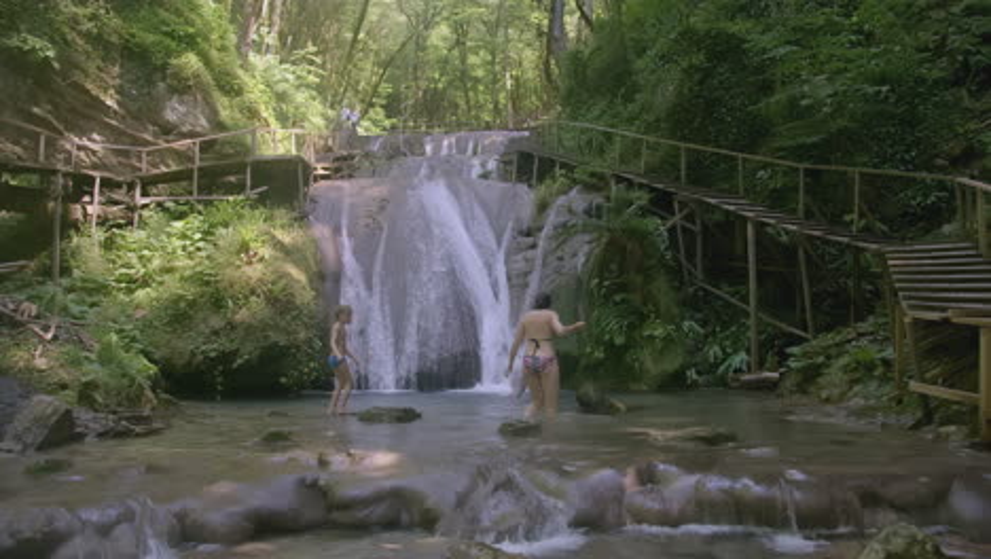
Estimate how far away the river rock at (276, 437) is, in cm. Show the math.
Edges: (259, 438), (292, 435)
True size ≈ 35.1 cm
Size in the image = √((292 - 259)² + (438 - 435)²) = 33 px
Focal length ≈ 820 px
Depth = focal length × true size / size in the image = 820 × 35.1 / 33 = 872.2 cm
